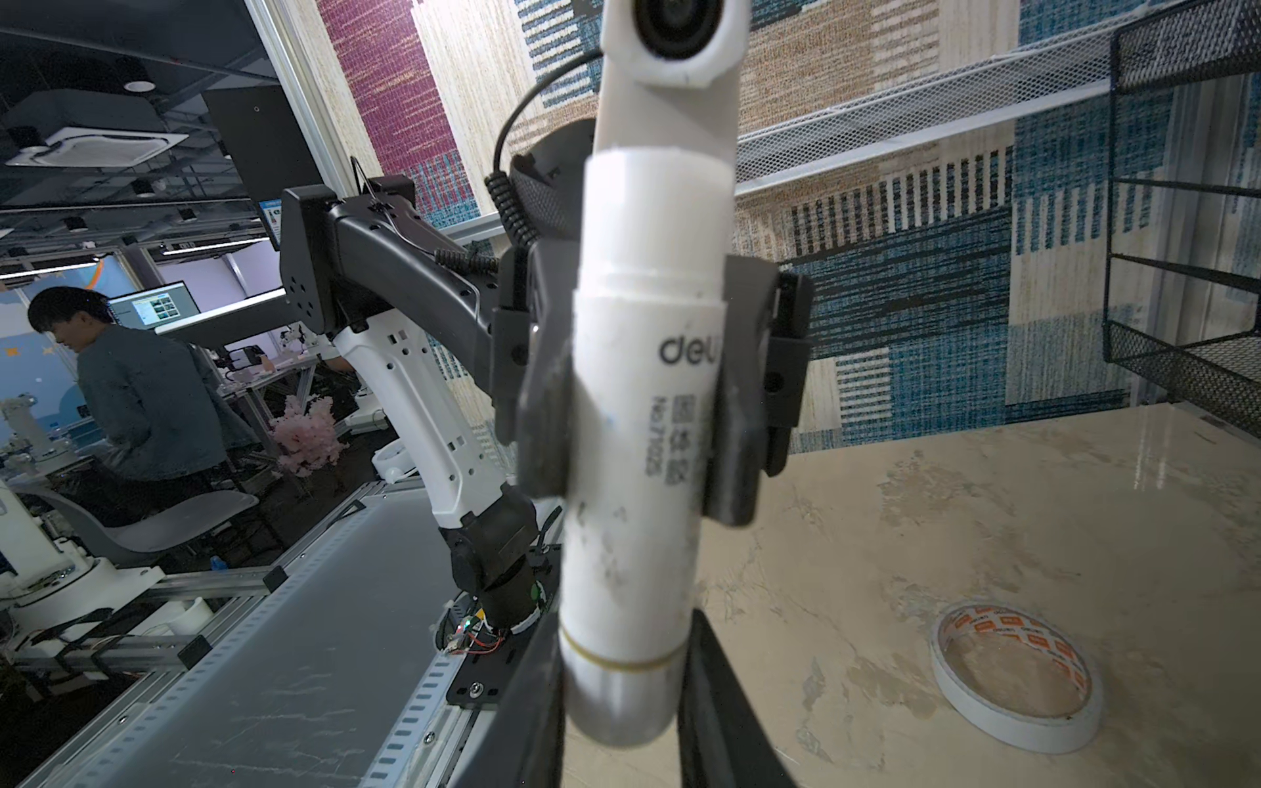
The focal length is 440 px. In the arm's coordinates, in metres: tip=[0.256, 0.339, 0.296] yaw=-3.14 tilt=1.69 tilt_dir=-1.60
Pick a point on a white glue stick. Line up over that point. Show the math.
White glue stick: at (659, 203)
Where the gripper would land: (618, 641)
Gap right in the picture ≈ 0.024 m
Gap up in the picture ≈ -0.007 m (measured parallel to the ground, though from here the point appears above the landing spot)
Picture right, in the arm's axes = (cos(yaw), sin(yaw)) = (cos(-3.14), sin(-3.14)) = (-1.000, -0.002)
Picture up, in the arm's axes = (-sin(yaw), cos(yaw)) = (0.002, -1.000)
Move = gap right * picture right + gap up * picture up = 0.024 * (-1.000, -0.002) + (-0.007) * (0.002, -1.000) = (-0.024, 0.007) m
New position = tip + move = (0.256, 0.339) + (-0.024, 0.007) = (0.232, 0.346) m
Length of the move = sqrt((-0.024)^2 + 0.007^2) = 0.025 m
Lined up to begin with (within 0.02 m)? 0.025 >= 0.02, so no
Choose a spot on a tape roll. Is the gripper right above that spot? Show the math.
Tape roll: at (1044, 734)
Where the gripper would land: (618, 641)
Gap right in the picture ≈ 0.207 m
Gap up in the picture ≈ 0.116 m (measured parallel to the ground, though from here the point appears below the landing spot)
Picture right, in the arm's axes = (cos(yaw), sin(yaw)) = (cos(-3.14), sin(-3.14)) = (-1.000, -0.002)
Picture up, in the arm's axes = (-sin(yaw), cos(yaw)) = (0.002, -1.000)
Move = gap right * picture right + gap up * picture up = 0.207 * (-1.000, -0.002) + 0.116 * (0.002, -1.000) = (-0.207, -0.116) m
New position = tip + move = (0.256, 0.339) + (-0.207, -0.116) = (0.049, 0.223) m
Length of the move = sqrt((-0.207)^2 + (-0.116)^2) = 0.237 m
Lined up (within 0.02 m)? 0.237 >= 0.02, so no
